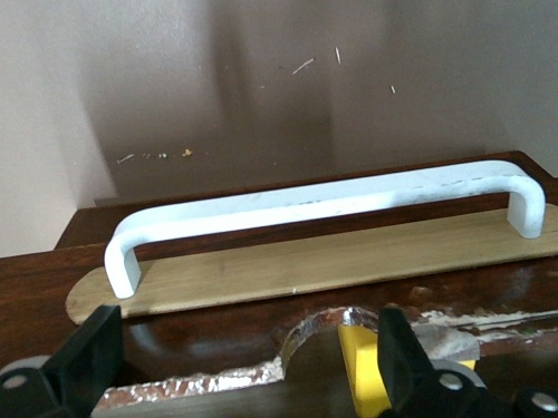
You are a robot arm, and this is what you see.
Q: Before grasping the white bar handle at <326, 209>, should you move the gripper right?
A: yep
